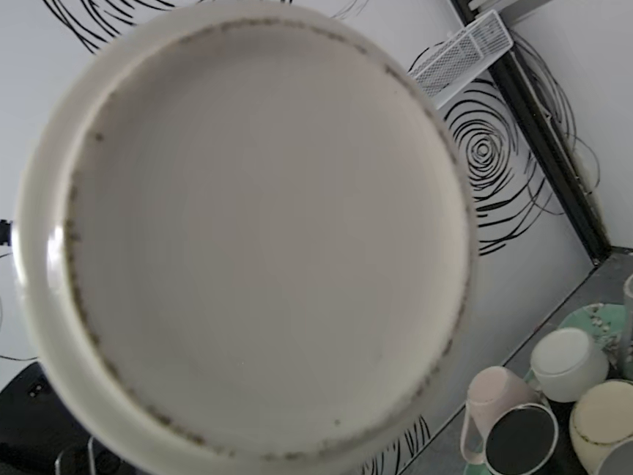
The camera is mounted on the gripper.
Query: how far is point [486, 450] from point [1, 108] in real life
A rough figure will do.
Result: Approximately 0.63m.
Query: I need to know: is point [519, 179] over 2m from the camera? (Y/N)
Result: N.
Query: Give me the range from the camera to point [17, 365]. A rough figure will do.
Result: Approximately 0.63m.
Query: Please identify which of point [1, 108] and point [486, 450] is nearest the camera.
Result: Point [486, 450].
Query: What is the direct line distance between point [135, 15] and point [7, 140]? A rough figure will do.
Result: Approximately 0.20m.
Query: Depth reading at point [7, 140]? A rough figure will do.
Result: Approximately 0.61m.
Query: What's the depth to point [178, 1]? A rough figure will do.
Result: Approximately 0.63m.
